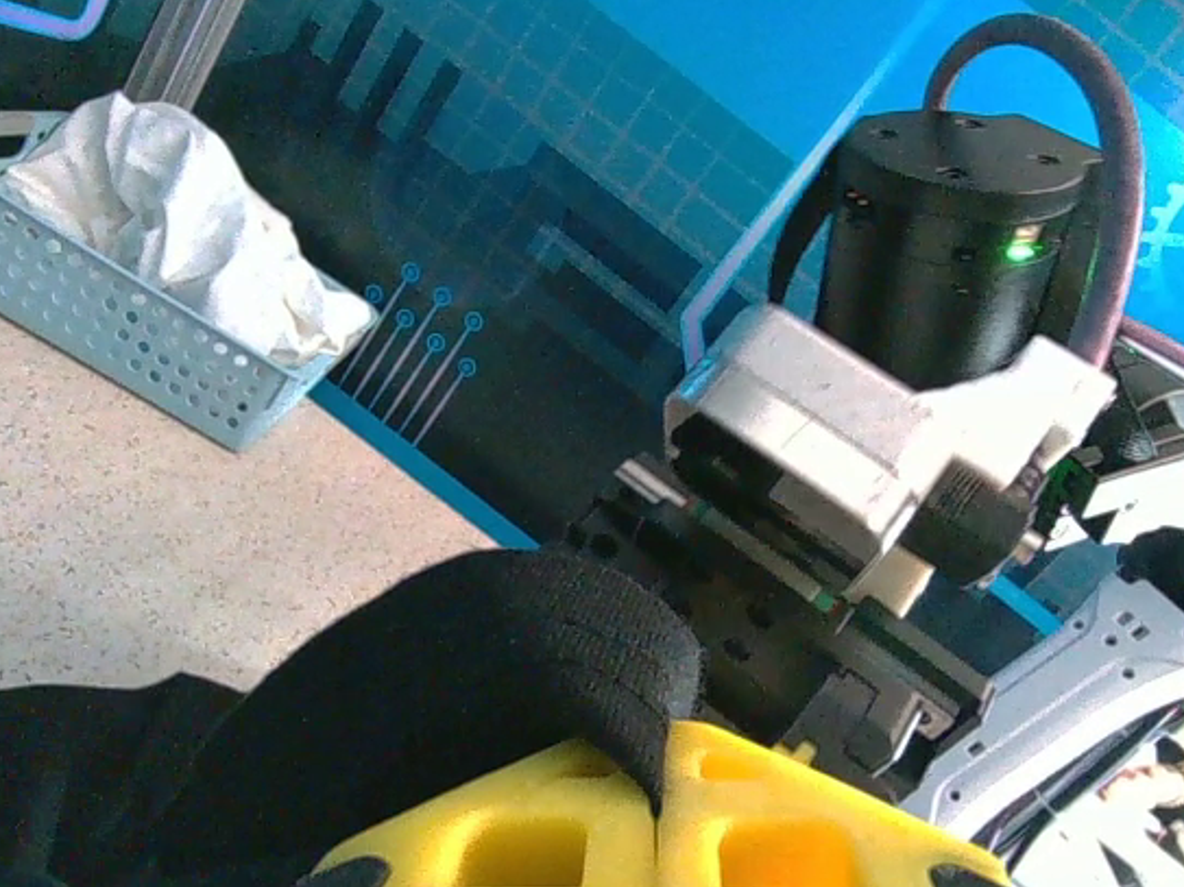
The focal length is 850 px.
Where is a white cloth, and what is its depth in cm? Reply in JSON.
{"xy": [129, 177], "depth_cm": 64.7}
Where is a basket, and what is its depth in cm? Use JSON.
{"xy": [42, 280], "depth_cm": 56.2}
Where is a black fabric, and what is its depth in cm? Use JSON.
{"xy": [94, 829], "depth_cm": 34.1}
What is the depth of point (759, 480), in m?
0.146
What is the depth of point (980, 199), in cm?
18.1
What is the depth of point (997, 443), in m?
0.133
